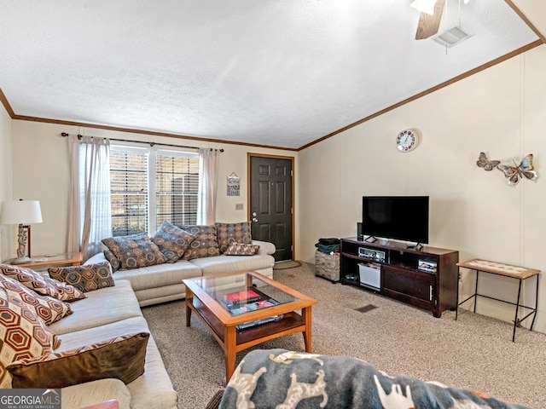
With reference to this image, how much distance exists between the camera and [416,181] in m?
3.60

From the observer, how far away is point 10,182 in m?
3.26

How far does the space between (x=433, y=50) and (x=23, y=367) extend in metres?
3.66

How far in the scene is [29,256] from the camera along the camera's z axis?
3.17 metres

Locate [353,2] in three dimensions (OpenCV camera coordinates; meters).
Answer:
(0.60, -1.51, 2.00)

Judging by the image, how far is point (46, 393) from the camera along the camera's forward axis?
0.90m

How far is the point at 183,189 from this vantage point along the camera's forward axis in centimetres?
454

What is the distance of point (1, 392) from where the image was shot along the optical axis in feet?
2.81

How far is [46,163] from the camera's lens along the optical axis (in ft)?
11.6

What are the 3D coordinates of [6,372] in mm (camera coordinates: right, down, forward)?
(-1024, 647, 1029)

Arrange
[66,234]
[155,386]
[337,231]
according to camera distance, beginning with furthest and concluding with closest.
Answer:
[337,231] > [66,234] > [155,386]

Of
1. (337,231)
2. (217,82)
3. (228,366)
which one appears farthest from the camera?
(337,231)

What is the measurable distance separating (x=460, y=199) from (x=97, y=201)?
15.5 ft

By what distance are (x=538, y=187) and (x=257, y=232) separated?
156 inches

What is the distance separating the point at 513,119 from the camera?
278 cm

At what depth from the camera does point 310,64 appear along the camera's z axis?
271 centimetres

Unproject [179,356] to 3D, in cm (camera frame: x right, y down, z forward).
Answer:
(-77, 125, 220)

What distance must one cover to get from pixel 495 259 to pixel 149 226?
457cm

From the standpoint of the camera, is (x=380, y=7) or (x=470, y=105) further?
(x=470, y=105)

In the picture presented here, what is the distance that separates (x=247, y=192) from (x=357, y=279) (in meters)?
2.47

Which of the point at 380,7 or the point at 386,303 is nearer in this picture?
the point at 380,7

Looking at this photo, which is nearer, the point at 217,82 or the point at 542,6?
the point at 542,6

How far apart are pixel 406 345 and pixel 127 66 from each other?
3568mm
